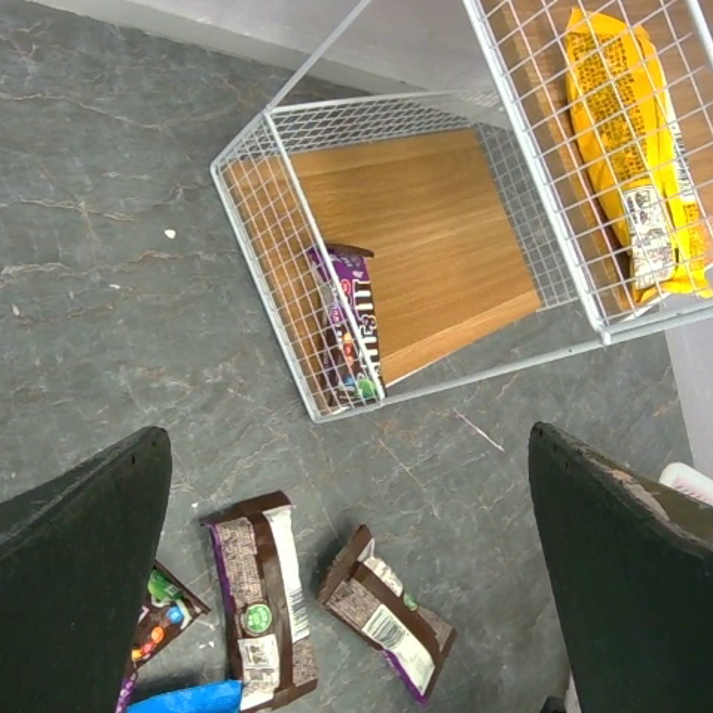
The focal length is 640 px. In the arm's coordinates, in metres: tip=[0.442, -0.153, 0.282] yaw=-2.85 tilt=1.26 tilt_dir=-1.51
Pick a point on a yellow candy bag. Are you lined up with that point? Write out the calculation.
Yellow candy bag: at (626, 127)
Spot straight below the gripper: (73, 509)
Error right in the picture ≈ 0.141 m
Error up in the picture ≈ 0.144 m
Picture right, in the arm's axes = (cos(yaw), sin(yaw)) = (cos(-2.85), sin(-2.85)) = (-0.958, -0.287)
Picture up, in the arm's axes = (-sin(yaw), cos(yaw)) = (0.287, -0.958)
Move = error right × picture right + error up × picture up = 0.141 × (-0.958, -0.287) + 0.144 × (0.287, -0.958) = (-0.094, -0.178) m
Target = tip + move = (0.442, -0.153) + (-0.094, -0.178) = (0.348, -0.331) m
Length of the move = √((-0.094)² + (-0.178)²) = 0.201 m
Lined up (within 0.02 m)? 0.201 ≥ 0.02, so no
